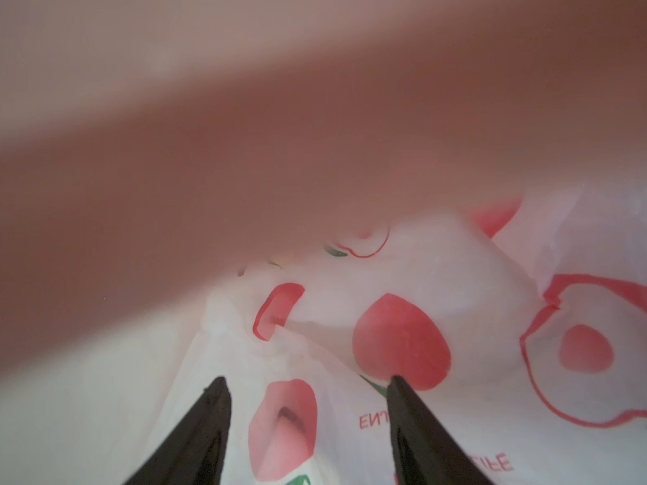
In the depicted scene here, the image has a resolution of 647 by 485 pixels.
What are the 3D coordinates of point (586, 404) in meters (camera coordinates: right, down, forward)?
(0.108, 0.063, 0.121)

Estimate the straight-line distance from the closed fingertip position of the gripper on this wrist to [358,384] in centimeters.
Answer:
9.1

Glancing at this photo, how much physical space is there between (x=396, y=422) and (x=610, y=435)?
0.097m

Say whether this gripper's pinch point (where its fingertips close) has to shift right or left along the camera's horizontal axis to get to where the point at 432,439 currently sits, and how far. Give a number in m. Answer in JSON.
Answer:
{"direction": "right", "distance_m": 0.033}

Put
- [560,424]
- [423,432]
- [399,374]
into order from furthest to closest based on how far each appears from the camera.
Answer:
[399,374]
[560,424]
[423,432]

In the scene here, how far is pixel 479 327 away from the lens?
5.70 inches

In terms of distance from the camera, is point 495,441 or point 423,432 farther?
point 495,441

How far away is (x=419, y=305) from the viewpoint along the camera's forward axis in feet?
0.532

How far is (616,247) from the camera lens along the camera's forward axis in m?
0.121

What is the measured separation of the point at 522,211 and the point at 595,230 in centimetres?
2.7

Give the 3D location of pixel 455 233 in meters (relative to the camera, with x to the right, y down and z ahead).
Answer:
(0.073, -0.005, 0.157)

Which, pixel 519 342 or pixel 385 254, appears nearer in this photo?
pixel 519 342

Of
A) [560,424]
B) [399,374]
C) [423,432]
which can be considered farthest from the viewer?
[399,374]

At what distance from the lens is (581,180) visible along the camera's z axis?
0.131 m

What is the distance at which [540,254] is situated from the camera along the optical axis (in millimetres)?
134

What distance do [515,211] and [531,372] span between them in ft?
0.235

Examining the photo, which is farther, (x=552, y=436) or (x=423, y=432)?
(x=552, y=436)

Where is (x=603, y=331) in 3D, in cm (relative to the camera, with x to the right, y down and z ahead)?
(11.5, 3.5, 12.0)

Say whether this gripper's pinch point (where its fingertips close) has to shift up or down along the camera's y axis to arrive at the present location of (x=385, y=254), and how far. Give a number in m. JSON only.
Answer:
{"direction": "up", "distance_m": 0.041}

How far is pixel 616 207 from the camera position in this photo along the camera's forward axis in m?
0.123

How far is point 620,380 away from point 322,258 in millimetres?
154

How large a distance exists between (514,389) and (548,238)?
0.068 meters

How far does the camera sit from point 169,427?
26.5cm

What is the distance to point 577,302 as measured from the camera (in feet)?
0.410

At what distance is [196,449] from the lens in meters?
0.067

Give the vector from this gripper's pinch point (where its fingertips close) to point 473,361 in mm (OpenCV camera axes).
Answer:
(82, 8, 49)

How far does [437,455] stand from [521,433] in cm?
9.8
